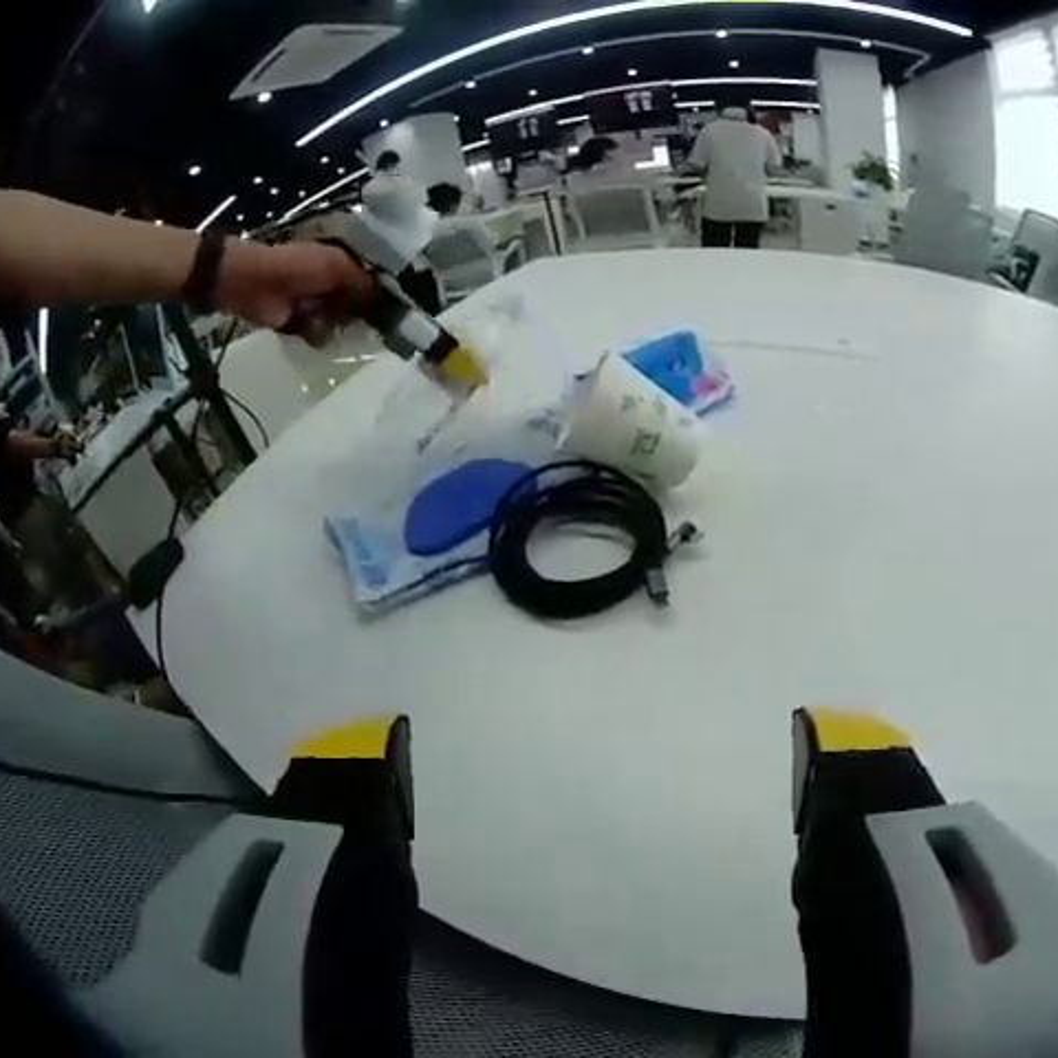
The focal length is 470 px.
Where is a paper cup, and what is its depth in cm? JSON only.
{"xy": [627, 424], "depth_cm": 27.7}
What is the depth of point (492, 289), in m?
0.900
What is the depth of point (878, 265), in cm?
76.6
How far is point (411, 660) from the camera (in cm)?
24.9
